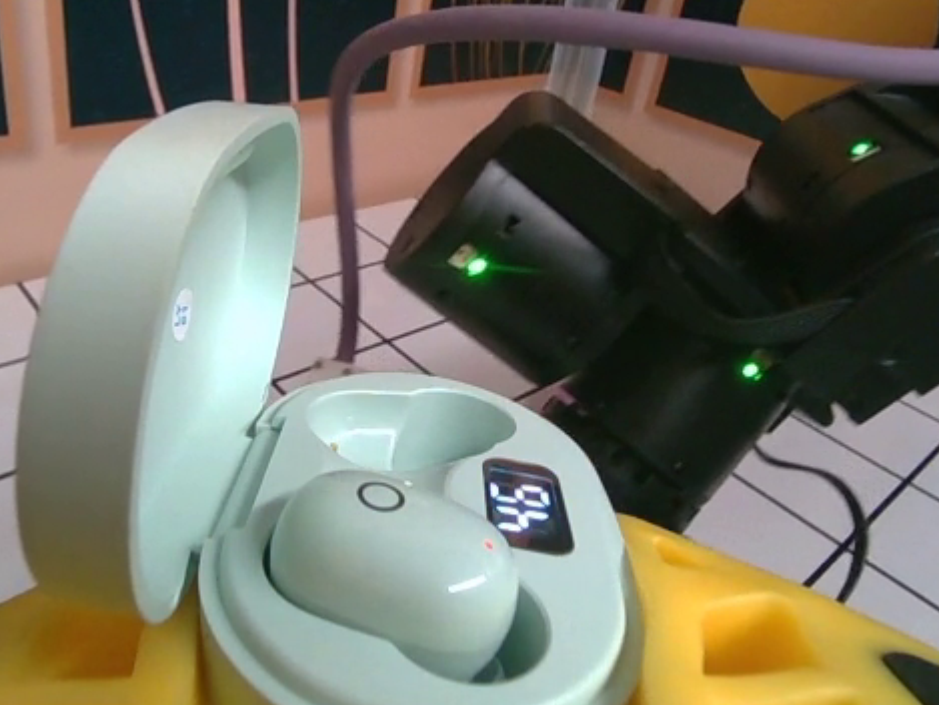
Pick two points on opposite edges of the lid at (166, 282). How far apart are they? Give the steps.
True span ≈ 4.2 cm
Edges: (106, 599), (200, 105)
Apparent span = √((200 - 106)² + (599 - 105)²) = 503 px
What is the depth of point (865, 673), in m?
0.060
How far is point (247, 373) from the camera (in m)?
0.099
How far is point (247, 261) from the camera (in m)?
0.100
